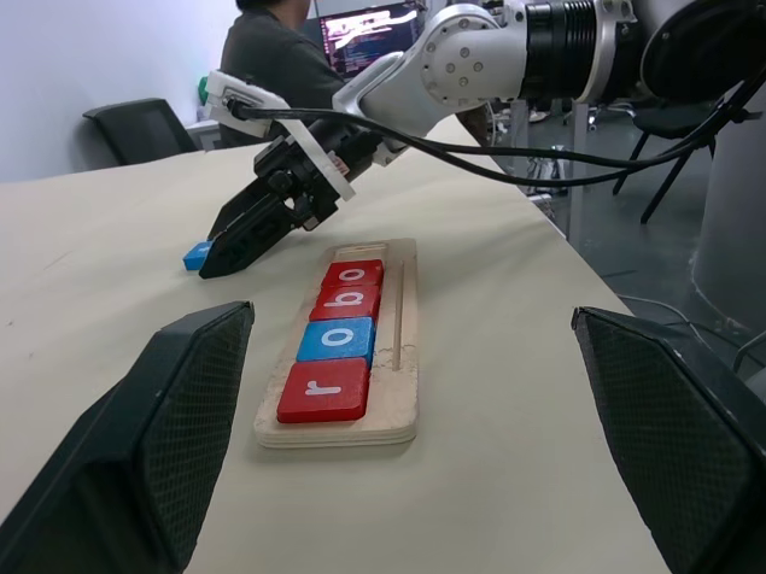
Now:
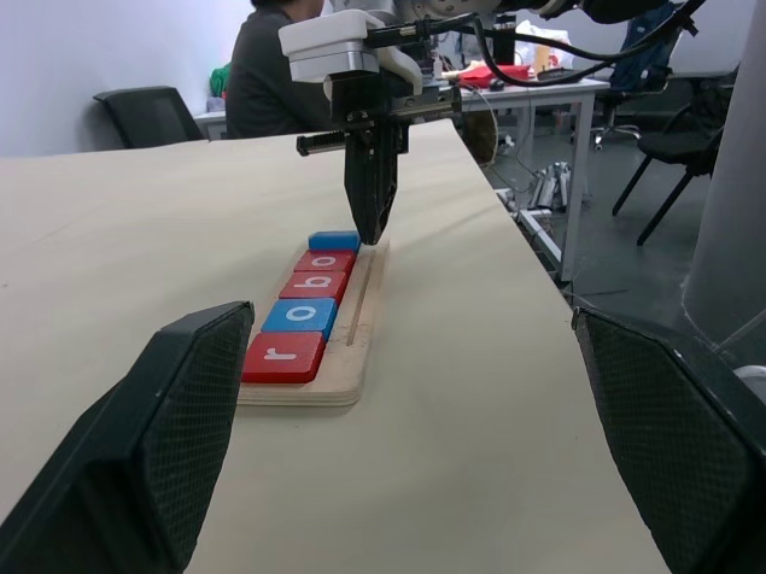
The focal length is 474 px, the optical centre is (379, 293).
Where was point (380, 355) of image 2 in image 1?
[428, 378]
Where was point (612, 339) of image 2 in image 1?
on the gripper
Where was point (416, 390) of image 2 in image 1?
[476, 416]
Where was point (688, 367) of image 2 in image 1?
on the gripper
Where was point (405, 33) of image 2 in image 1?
moved
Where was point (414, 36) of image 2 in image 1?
moved
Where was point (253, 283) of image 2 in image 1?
[277, 305]
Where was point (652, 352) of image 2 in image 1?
on the gripper
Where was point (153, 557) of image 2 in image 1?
on the gripper
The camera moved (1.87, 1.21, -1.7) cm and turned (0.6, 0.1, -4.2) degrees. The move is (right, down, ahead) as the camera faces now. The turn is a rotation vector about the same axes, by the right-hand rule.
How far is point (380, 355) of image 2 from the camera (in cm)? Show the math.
Same point in image 1: (428, 378)
Lens distortion: small
Corrected for the turn = (428, 378) rotated by (-0.6, -0.1, 4.2) degrees = (421, 386)
Shift in x = 421 - 380 = 41 px
Pixels from centre = 421 - 379 = 42 px
Depth = (focal length × move right - pixels from centre × move ahead) / shift = (474 × 1.87 - 42 × (-1.7)) / 41 = (886.38 - (-71.4)) / 41 = 957.78 / 41 = 23.4 cm
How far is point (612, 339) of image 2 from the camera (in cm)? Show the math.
Same point in image 1: it moves with the camera, so can't triangulate
Depth by eye ≈ 8.5 cm
